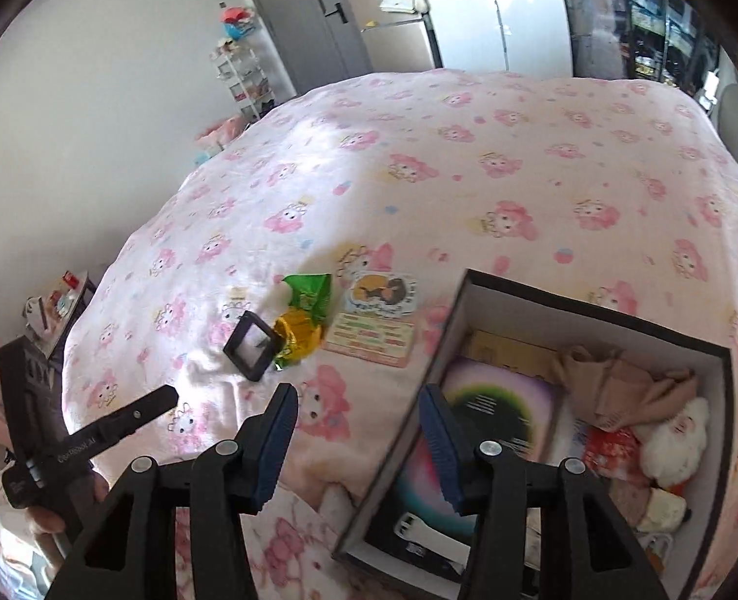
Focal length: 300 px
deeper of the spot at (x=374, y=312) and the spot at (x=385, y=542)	the spot at (x=374, y=312)
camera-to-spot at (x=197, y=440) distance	0.31 meters
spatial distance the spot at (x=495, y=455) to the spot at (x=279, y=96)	2.96 meters
